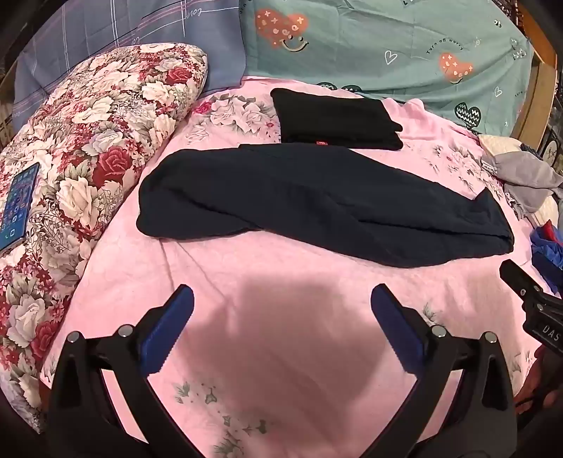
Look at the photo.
What is the Euclidean distance between point column 199, row 199 and point column 249, row 111, in cm? Roughly is fine. Digits only.
28

Distance of point column 249, row 111 from the lens, in cm? Roughly is fine. Digits only.
42

From where this photo was taken, how far away is point column 210, row 109, in cm? Roughly is fine. Digits only.
45

distance from camera to point column 320, row 280, in cm? Roughly is fine. Digits only.
22

does the camera sit more than 10 cm from point column 124, row 83
Write 1 for yes and 0 for no.
1

I want to know how far point column 199, row 199 is from the camera. Measure in cm. Roughly is fine. Digits only.
24

